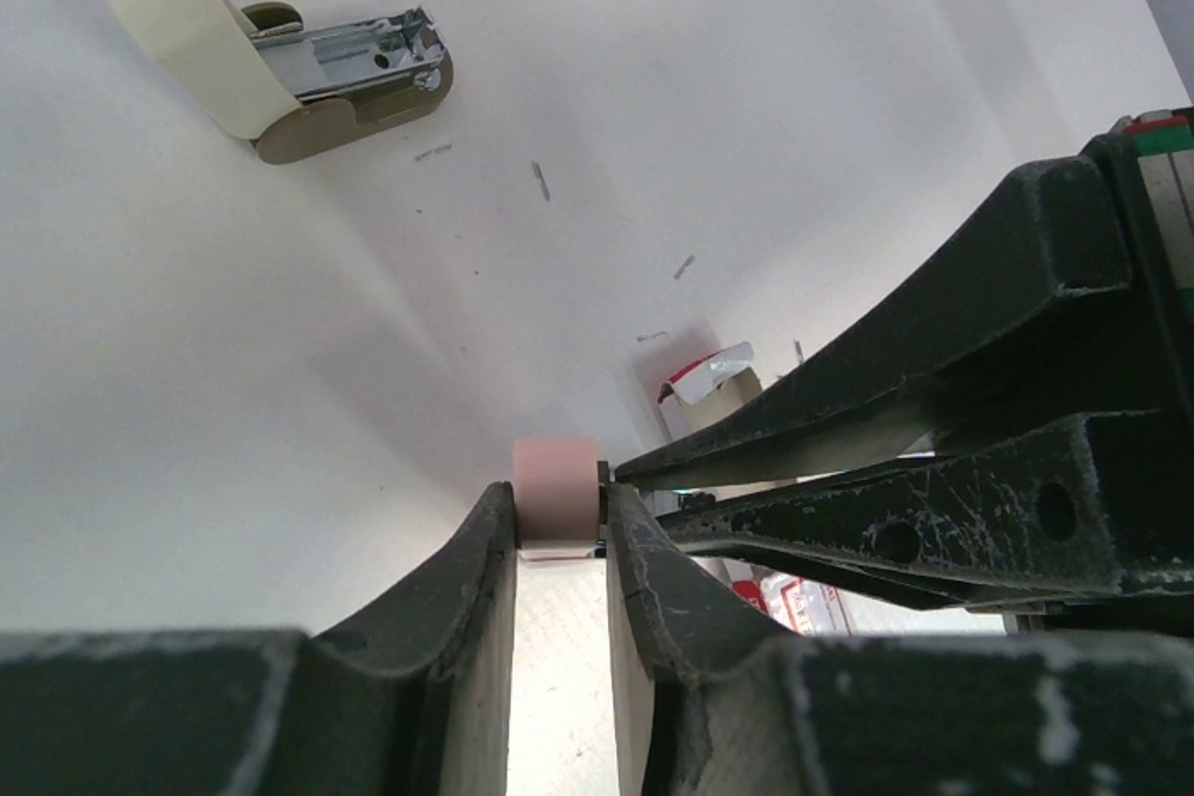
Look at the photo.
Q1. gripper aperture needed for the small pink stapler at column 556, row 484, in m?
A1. Approximately 0.015 m.

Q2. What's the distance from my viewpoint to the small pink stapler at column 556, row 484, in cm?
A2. Approximately 13.4 cm.

